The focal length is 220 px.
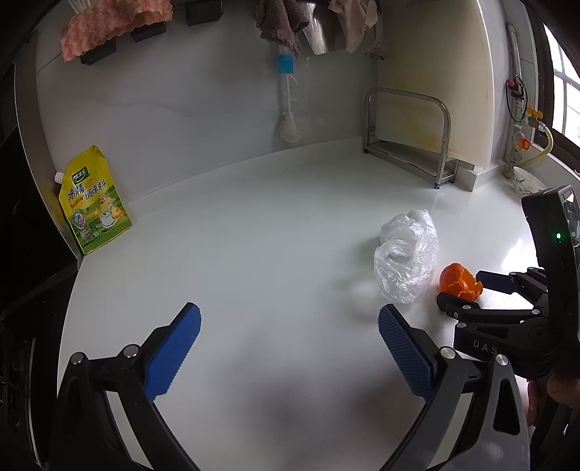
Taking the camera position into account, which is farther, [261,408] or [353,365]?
[353,365]

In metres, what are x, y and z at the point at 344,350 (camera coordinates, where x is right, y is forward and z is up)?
(0.044, 0.161, -0.086)

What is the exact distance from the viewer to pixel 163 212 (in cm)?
36.0

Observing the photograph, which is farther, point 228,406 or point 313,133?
point 313,133

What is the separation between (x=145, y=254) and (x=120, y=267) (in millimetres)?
49

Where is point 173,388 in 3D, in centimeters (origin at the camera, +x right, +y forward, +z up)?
(-9.8, 13.9, -12.2)

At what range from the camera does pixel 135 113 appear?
0.847 ft

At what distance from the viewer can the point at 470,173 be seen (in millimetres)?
322

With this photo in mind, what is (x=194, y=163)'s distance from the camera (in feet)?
1.193

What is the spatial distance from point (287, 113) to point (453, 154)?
0.316 meters

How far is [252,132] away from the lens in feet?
1.234

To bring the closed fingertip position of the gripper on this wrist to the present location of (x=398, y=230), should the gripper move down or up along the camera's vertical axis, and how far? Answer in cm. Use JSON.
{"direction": "up", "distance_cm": 4.8}

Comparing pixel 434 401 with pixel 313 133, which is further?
pixel 313 133

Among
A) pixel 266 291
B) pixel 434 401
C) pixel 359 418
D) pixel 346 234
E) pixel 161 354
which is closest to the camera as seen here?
pixel 434 401

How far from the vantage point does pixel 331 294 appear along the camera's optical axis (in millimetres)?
205

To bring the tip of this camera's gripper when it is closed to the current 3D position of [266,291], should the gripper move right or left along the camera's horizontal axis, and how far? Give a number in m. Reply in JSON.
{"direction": "left", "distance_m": 0.023}

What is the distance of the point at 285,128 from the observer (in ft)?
1.274

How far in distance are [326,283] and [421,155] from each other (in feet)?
1.224

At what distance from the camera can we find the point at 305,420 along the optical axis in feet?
0.395

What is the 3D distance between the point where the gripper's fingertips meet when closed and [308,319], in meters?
0.067

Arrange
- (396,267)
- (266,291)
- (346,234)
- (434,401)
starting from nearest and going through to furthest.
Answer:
1. (434,401)
2. (396,267)
3. (266,291)
4. (346,234)

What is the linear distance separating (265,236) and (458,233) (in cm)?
27.0

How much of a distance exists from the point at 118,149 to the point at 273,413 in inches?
17.20

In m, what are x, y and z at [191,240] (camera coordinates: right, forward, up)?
(-0.136, 0.288, 0.004)

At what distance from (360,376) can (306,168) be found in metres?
0.388

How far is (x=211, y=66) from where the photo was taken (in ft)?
0.881

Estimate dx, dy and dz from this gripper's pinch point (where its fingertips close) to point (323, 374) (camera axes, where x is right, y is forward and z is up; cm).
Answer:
(2.6, 1.7, -6.5)
